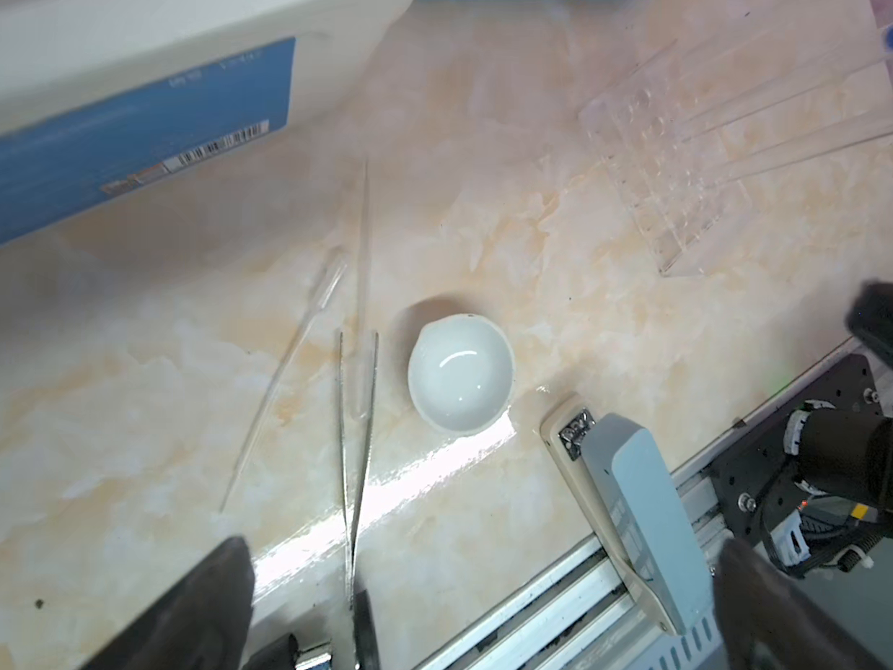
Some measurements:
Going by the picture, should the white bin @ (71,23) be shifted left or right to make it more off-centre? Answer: left
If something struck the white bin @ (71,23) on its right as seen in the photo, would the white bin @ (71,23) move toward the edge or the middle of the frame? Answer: the edge
